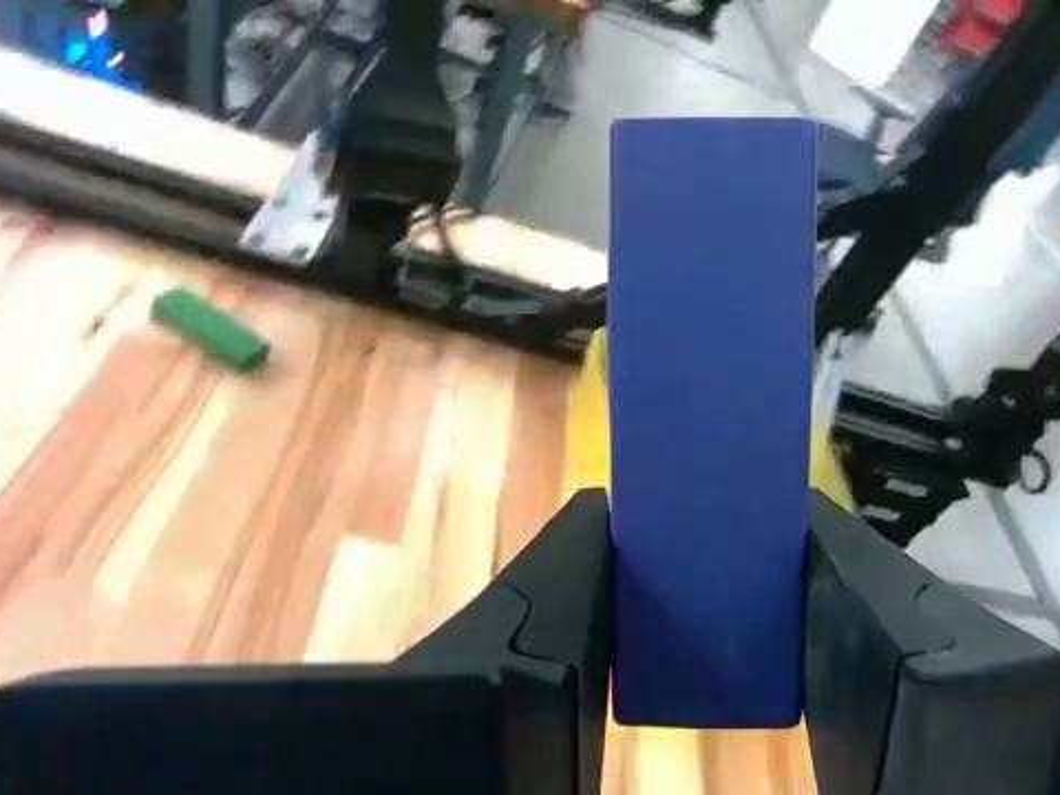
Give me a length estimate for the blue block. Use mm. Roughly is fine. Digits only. 76
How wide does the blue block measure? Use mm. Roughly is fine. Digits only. 24
